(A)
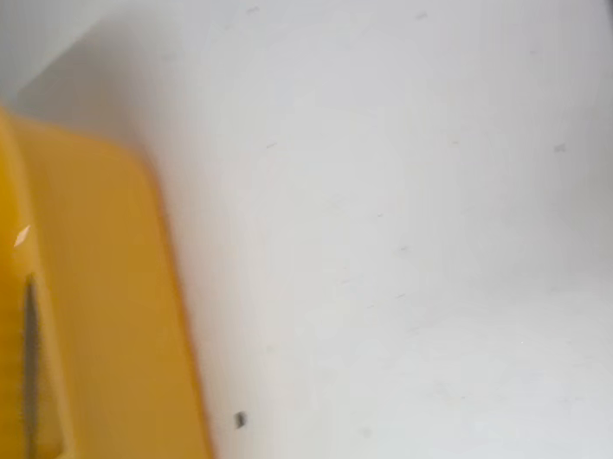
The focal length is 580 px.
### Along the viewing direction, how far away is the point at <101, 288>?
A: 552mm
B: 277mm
B

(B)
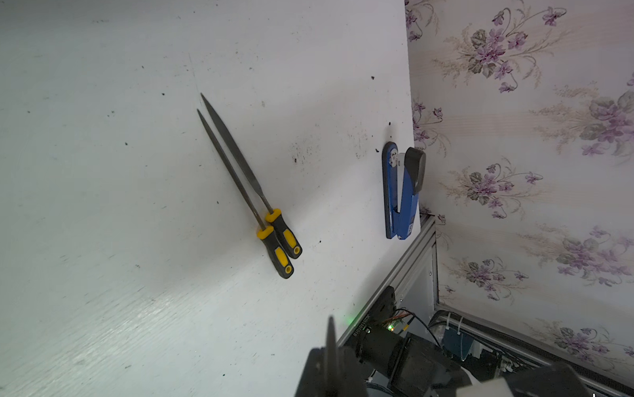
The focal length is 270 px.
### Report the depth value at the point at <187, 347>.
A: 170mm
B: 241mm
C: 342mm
B

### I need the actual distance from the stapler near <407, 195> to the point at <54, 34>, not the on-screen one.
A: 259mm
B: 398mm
B

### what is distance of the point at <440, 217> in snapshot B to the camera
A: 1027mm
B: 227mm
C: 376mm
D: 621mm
D

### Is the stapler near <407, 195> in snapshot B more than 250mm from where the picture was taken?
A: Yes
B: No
A

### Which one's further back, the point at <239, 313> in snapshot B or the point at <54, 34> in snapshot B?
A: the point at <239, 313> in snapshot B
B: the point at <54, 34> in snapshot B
A

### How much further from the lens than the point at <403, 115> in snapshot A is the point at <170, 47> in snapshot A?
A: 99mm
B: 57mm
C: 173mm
A

